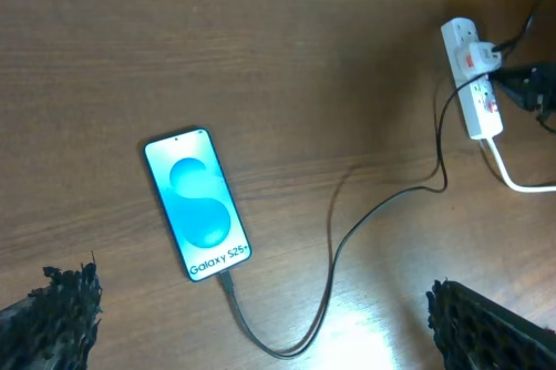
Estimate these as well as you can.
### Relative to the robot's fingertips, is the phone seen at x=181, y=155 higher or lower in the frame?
higher

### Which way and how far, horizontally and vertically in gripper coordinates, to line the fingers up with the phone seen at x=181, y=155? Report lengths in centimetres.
left: 10.0 cm; down: 8.7 cm

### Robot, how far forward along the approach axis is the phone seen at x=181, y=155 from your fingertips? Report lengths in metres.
0.294 m

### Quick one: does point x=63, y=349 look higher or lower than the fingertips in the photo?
lower

